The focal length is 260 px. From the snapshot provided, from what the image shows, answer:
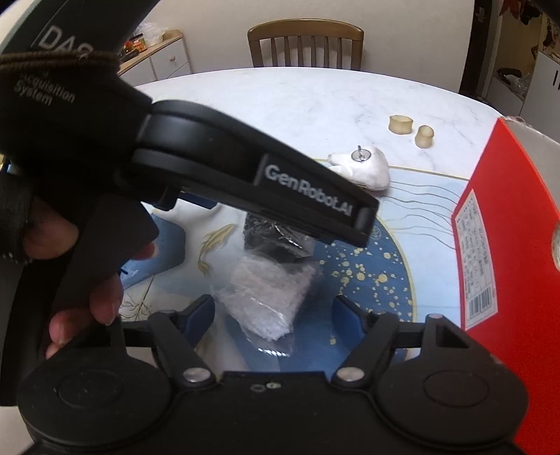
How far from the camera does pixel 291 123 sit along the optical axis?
30.2 centimetres

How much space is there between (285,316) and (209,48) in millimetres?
1239

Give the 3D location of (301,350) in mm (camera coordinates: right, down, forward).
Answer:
(17, 70, 153)

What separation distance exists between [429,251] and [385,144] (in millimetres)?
143

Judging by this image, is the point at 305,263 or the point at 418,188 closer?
the point at 305,263

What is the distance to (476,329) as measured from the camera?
12.3cm

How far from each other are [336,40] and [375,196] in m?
0.966

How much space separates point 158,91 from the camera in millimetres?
440

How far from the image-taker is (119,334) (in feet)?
0.245

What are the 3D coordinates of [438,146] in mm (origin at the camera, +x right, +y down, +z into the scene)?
(203, -115, 262)

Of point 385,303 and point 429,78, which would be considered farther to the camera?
point 429,78

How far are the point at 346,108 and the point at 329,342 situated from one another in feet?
0.989

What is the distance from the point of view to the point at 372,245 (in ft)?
0.633

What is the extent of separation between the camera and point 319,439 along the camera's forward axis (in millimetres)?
38

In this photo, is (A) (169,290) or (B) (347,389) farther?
(A) (169,290)

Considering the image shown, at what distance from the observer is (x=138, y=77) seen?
68.2 centimetres

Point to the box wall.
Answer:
(507, 245)

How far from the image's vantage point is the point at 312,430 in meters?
0.040

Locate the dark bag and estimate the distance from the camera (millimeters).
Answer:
[273,241], 163 millimeters
